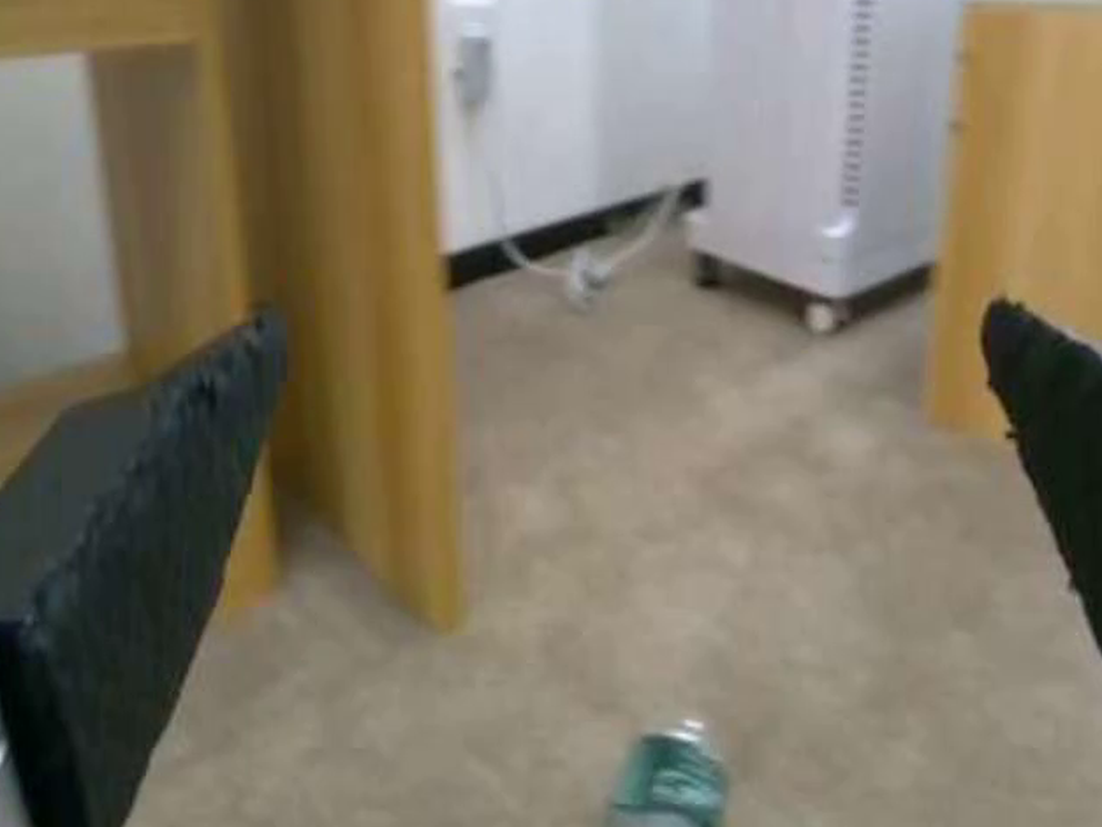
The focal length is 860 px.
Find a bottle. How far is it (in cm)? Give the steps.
Position in the image: (671, 790)
Edge pixels: (611, 808), (724, 808)
Span in the image = 724 - 611 = 113 px
Real span: about 7.4 cm
Distance = focal length * real span / span in the image = 860 * 7.4 / 113 = 56.3 cm
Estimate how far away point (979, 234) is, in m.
0.99
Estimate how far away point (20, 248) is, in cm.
108.1
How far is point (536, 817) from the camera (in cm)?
60.4
